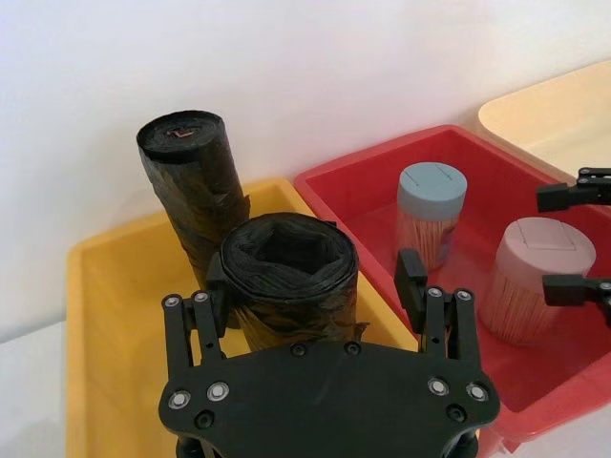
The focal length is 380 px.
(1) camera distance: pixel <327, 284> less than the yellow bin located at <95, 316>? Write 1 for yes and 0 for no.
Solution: 1
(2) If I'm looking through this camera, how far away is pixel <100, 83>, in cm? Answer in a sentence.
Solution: From the lens, pixel <100, 83> is about 22.4 cm away.
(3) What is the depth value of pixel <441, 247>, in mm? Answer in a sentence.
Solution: Along the camera's viewing axis, pixel <441, 247> is 309 mm out.
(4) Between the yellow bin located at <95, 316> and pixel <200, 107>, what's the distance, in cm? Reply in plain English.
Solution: Straight-line distance, the yellow bin located at <95, 316> to pixel <200, 107>: 16.2 cm.
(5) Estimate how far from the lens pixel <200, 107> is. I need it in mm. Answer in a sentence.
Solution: Looking through the camera, pixel <200, 107> is about 262 mm away.
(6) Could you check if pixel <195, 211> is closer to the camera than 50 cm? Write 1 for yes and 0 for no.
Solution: 1
